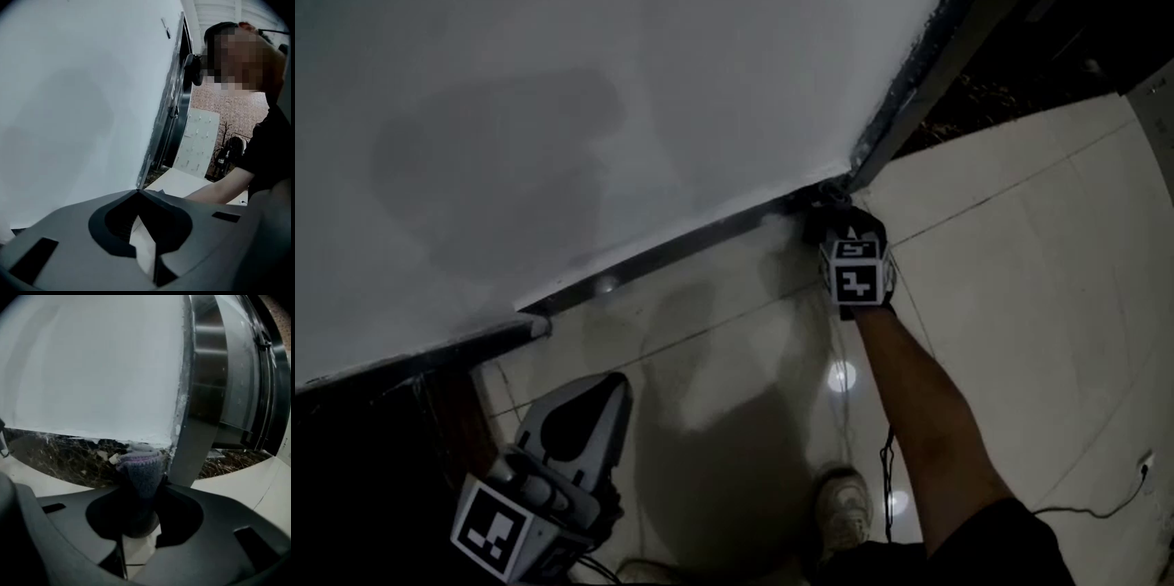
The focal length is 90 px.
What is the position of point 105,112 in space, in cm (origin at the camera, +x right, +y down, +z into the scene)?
(-11.0, -9.1, 21.3)

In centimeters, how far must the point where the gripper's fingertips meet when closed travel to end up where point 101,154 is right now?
18.8

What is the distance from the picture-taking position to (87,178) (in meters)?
0.216

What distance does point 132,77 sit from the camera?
0.254 metres

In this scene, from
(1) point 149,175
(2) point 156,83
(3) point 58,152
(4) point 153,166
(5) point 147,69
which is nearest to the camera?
(3) point 58,152

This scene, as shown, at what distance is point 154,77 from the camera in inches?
14.66

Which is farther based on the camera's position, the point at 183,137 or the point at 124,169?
the point at 183,137

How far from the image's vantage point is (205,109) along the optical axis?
2.068 meters

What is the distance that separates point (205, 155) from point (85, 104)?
2.263 meters

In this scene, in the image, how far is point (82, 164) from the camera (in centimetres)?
19.4

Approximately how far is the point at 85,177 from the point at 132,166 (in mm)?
248

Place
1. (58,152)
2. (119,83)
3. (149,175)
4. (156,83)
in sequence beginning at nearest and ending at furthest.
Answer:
(58,152), (119,83), (156,83), (149,175)

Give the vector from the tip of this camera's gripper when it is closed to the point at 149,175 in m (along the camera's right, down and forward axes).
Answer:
(0.054, 0.347, 0.999)

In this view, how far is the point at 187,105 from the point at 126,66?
2.309m

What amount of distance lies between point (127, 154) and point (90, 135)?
19.5cm

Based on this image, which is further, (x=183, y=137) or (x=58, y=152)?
(x=183, y=137)

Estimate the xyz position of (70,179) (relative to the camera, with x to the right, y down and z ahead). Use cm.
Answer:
(-19.4, 9.1, 16.8)

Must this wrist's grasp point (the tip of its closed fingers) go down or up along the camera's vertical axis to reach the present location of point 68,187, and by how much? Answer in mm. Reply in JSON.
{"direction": "down", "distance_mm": 67}

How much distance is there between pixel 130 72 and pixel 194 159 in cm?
209.6

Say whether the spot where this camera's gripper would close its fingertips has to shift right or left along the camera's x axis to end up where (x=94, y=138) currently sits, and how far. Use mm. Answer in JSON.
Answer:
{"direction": "left", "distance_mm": 136}

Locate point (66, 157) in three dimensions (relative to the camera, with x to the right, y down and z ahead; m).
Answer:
(-0.181, 0.030, 0.152)

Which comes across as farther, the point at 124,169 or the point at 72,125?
the point at 124,169

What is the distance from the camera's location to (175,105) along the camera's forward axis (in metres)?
1.284

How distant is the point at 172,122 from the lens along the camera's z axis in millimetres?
1355

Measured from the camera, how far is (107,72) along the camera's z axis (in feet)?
0.561

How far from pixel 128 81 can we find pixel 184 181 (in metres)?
1.449

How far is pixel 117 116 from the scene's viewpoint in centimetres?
25.6
